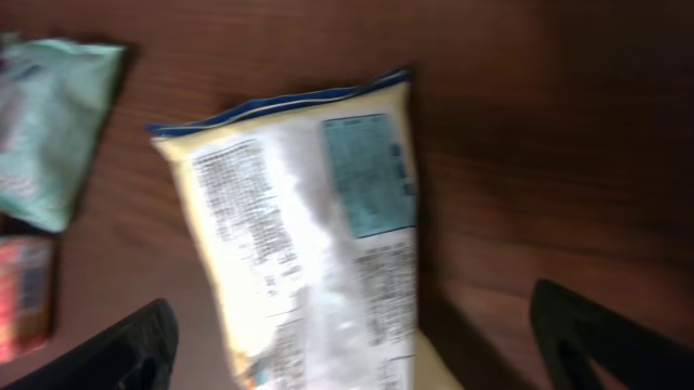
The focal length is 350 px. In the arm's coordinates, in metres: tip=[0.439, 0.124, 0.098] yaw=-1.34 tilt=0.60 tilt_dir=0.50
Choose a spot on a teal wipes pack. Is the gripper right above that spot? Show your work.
Teal wipes pack: pixel (59, 74)
Where the gripper would land: (368, 293)
Gap right in the image ≈ -0.186 m
Gap up in the image ≈ 0.121 m
Image right, in the arm's axes = (cos(yaw), sin(yaw)) = (cos(-1.34), sin(-1.34)) = (0.229, -0.973)
Image up, in the arm's axes = (-sin(yaw), cos(yaw)) = (0.973, 0.229)
Move = gap right × image right + gap up × image up = -0.186 × (0.229, -0.973) + 0.121 × (0.973, 0.229) = (0.075, 0.209) m
New position = tip + move = (0.439, 0.124) + (0.075, 0.209) = (0.514, 0.333) m
Distance to move = √(0.075² + 0.209²) = 0.222 m
Lined up (within 0.02 m)? 0.222 ≥ 0.02, so no
